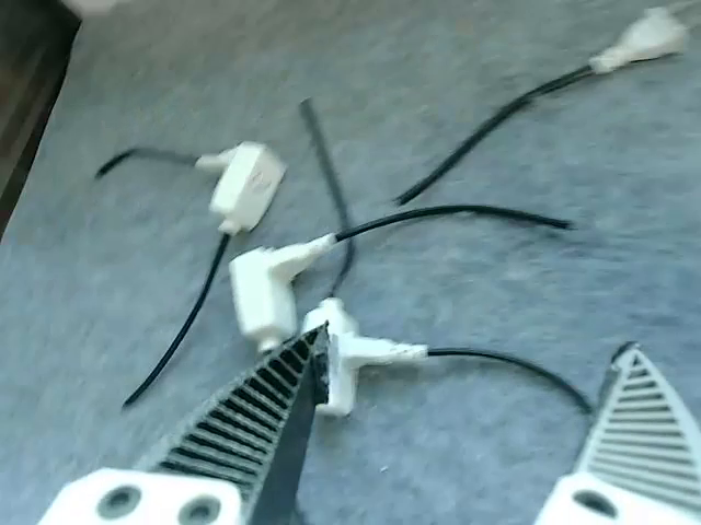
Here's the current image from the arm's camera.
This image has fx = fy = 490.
- The spot at pixel [530, 235] or the spot at pixel [148, 446], which one's closer?
= spot at pixel [530, 235]
- The angled plug near [345, 361] or the spot at pixel [326, 84], which one's closer?
= angled plug near [345, 361]
- The spot at pixel [548, 260] or the spot at pixel [45, 260], which one's closer?
= spot at pixel [548, 260]
- The spot at pixel [305, 203] or the spot at pixel [236, 142], which one's closer?
= spot at pixel [305, 203]
- Measure the angled plug near [345, 361] to the spot at pixel [148, 446], straight line. Answer in m. Leave out the unit.
= 0.143
